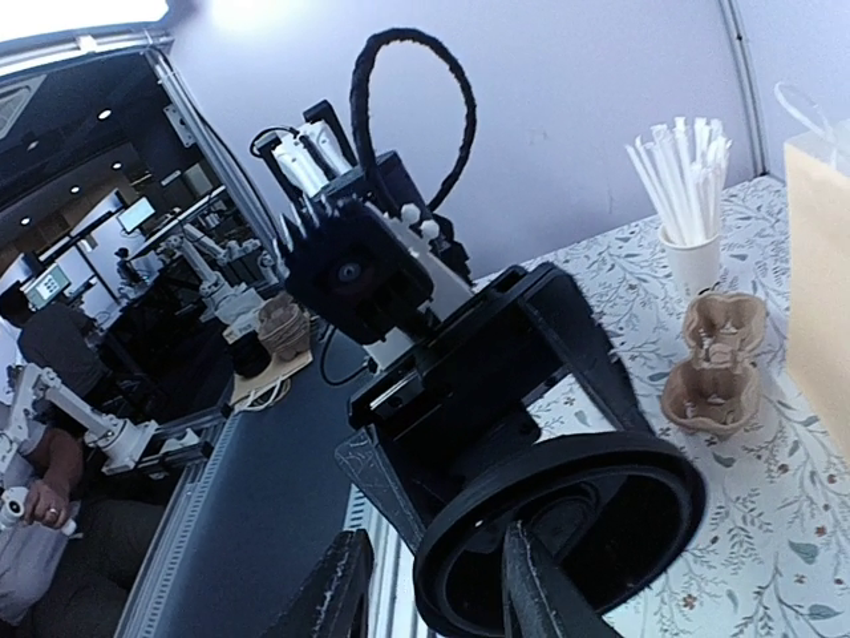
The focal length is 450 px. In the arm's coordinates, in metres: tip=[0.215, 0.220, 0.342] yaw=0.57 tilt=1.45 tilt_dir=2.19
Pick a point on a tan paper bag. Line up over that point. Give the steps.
Tan paper bag: pixel (816, 235)
Going straight down, the gripper lands at: (449, 563)
Error right in the image ≈ 0.294 m
Error up in the image ≈ 0.212 m
Image right, in the arm's axes = (cos(yaw), sin(yaw)) = (cos(0.57), sin(0.57)) = (0.842, 0.540)
Image up, in the arm's axes = (-sin(yaw), cos(yaw)) = (-0.540, 0.842)
Move = error right × image right + error up × image up = 0.294 × (0.842, 0.540) + 0.212 × (-0.540, 0.842) = (0.133, 0.337) m
Goal = tip + move = (0.215, 0.220) + (0.133, 0.337) = (0.348, 0.557) m
Length of the move = √(0.133² + 0.337²) = 0.362 m
Lined up already (within 0.02 m)? 0.362 ≥ 0.02, so no
